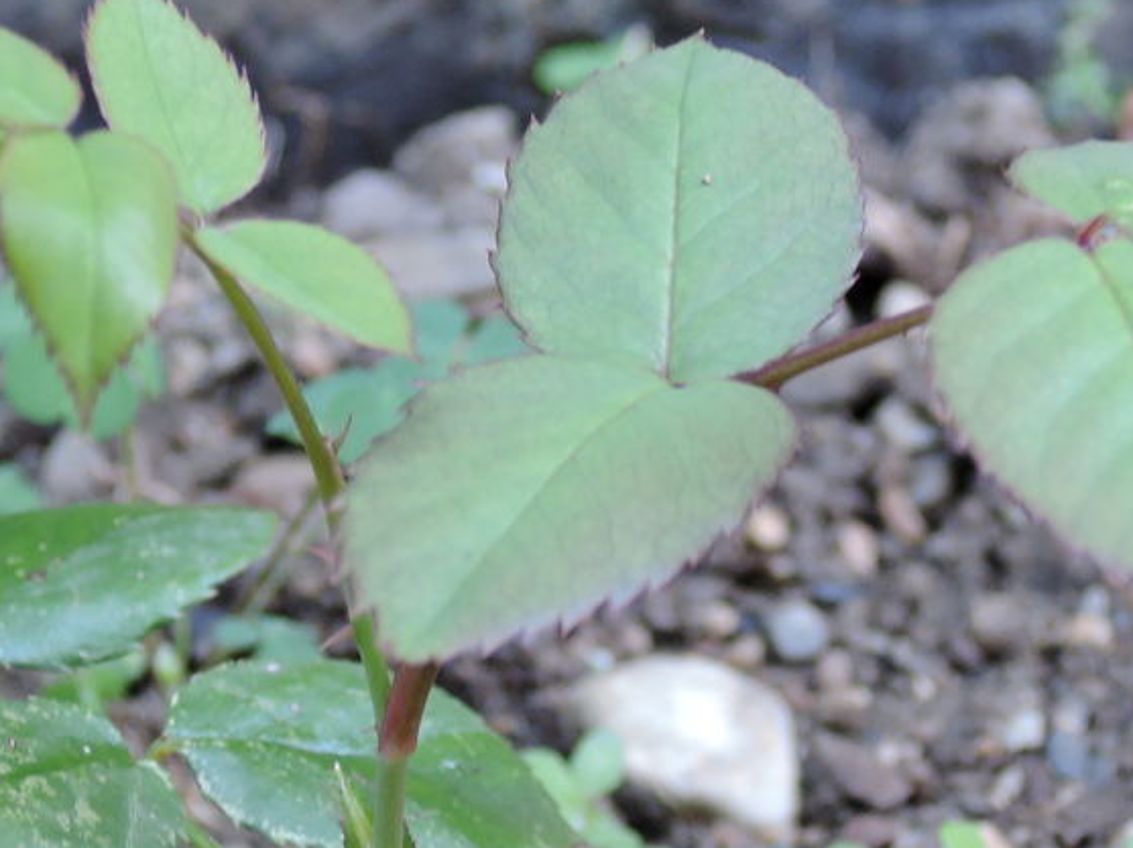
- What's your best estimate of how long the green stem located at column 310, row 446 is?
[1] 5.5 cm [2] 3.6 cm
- [1] 5.5 cm
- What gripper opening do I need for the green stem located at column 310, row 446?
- 0.3 cm
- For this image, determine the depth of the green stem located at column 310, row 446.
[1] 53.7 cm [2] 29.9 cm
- [2] 29.9 cm
